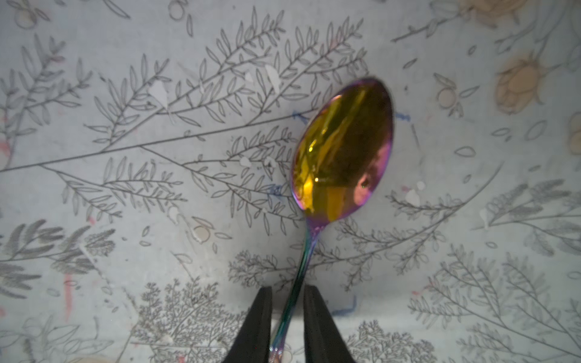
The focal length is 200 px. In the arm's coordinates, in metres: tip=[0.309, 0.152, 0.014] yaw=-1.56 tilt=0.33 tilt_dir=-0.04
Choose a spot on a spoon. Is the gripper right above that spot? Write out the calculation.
Spoon: at (327, 202)
Going straight down, the gripper lands at: (288, 295)
Error right in the image: about 0.014 m
Error up in the image: about 0.045 m
Image right, in the arm's axes = (cos(yaw), sin(yaw)) = (cos(-1.56), sin(-1.56)) = (0.011, -1.000)
Image up, in the arm's axes = (-sin(yaw), cos(yaw)) = (1.000, 0.011)
Move = error right * image right + error up * image up = 0.014 * (0.011, -1.000) + 0.045 * (1.000, 0.011) = (0.045, -0.014) m
Goal = tip + move = (0.309, 0.152) + (0.045, -0.014) = (0.354, 0.138) m
Distance to move = sqrt(0.045^2 + (-0.014)^2) = 0.047 m
Lined up (within 0.02 m)? 0.047 >= 0.02, so no
